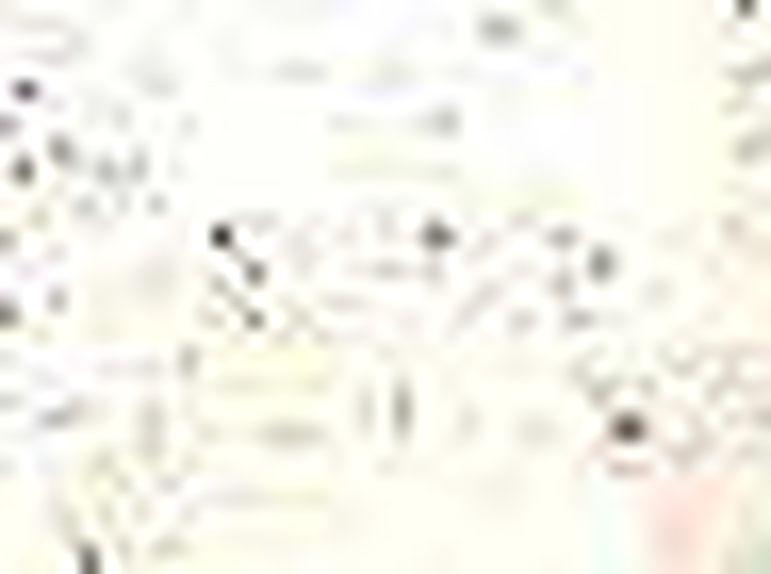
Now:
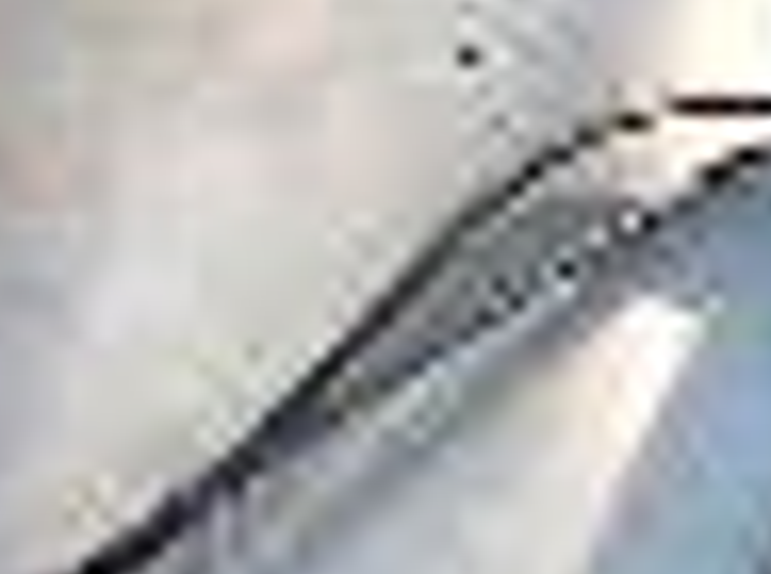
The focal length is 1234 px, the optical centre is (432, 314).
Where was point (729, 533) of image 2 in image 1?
out of view
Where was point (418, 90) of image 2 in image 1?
out of view
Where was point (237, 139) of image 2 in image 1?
out of view
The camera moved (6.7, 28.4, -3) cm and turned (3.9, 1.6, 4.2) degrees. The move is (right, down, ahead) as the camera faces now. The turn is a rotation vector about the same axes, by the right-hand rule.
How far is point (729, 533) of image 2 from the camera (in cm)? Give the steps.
In image 1: out of view, so can't triangulate
Estimated depth ≈ 37.7 cm
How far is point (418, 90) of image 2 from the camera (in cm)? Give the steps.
In image 1: out of view, so can't triangulate
Estimated depth ≈ 27.7 cm
